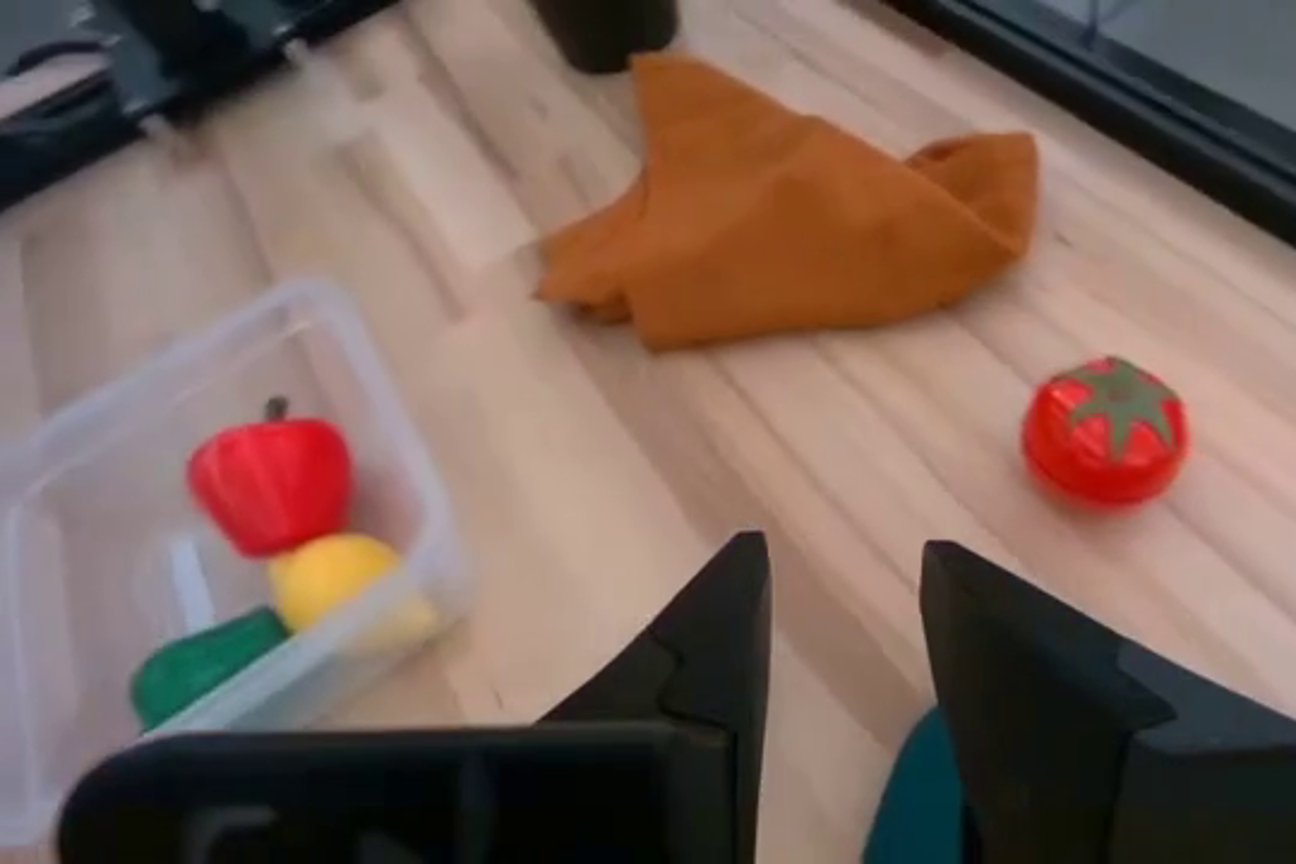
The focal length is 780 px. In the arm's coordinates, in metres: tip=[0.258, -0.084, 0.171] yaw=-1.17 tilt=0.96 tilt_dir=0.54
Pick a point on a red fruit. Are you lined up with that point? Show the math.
Red fruit: pixel (270, 471)
Spot straight below the gripper: (900, 778)
Gap right in the picture ≈ -0.235 m
Gap up in the picture ≈ 0.115 m
Picture right, in the arm's axes = (cos(yaw), sin(yaw)) = (cos(-1.17), sin(-1.17)) = (0.390, -0.921)
Picture up, in the arm's axes = (-sin(yaw), cos(yaw)) = (0.921, 0.390)
Move = gap right × picture right + gap up × picture up = -0.235 × (0.390, -0.921) + 0.115 × (0.921, 0.390) = (0.014, 0.261) m
New position = tip + move = (0.258, -0.084) + (0.014, 0.261) = (0.272, 0.177) m
Length of the move = √(0.014² + 0.261²) = 0.261 m
Lined up (within 0.02 m)? 0.261 ≥ 0.02, so no
